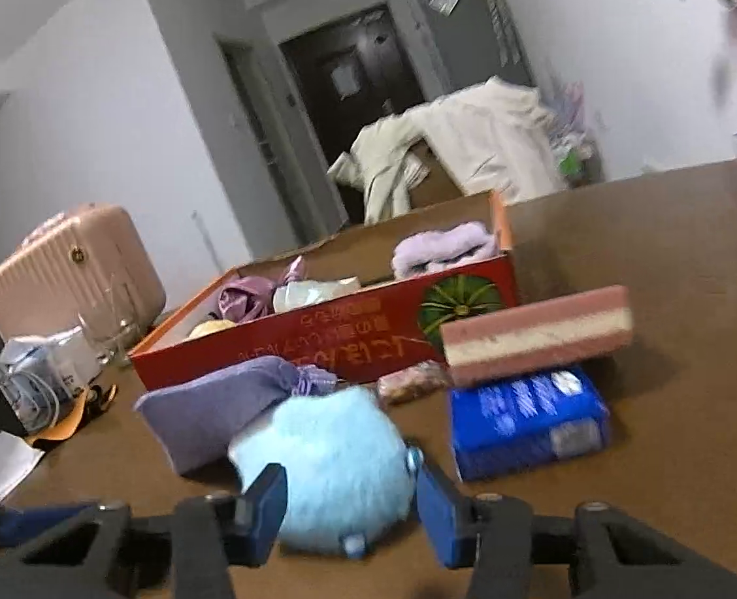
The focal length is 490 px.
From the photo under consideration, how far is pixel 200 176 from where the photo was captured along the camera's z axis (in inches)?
110.90

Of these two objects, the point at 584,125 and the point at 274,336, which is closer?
the point at 274,336

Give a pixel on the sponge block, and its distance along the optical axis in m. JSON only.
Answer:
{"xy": [537, 334], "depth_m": 0.232}

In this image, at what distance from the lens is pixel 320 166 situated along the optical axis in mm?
4837

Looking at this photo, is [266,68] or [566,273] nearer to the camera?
[566,273]

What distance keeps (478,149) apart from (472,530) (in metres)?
1.162

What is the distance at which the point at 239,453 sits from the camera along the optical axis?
0.247 meters

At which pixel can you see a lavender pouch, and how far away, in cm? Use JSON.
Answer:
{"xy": [213, 412], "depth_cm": 27.0}

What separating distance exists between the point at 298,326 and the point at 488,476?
17.3 centimetres

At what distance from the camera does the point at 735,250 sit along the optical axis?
333mm

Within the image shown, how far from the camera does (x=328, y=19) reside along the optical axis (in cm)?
427.4

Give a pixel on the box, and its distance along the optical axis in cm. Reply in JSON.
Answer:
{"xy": [338, 340], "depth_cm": 33.5}

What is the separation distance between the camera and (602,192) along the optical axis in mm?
617

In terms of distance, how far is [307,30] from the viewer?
14.258 ft

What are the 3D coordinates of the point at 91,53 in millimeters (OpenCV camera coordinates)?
(-1788, -1702, 2548)

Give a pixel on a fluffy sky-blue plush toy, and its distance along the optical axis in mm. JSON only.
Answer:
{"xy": [325, 471], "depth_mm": 209}

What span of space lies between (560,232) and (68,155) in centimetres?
339.6

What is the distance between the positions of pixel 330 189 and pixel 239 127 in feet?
5.572

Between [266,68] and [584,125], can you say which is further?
[266,68]

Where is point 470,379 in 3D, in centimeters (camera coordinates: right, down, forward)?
(5.2, 4.0, 24.4)

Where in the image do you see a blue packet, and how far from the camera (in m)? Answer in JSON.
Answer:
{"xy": [527, 422], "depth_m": 0.207}

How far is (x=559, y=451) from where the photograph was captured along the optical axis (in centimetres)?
20.5

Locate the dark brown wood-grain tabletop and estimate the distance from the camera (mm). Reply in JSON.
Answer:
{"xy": [710, 412], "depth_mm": 194}
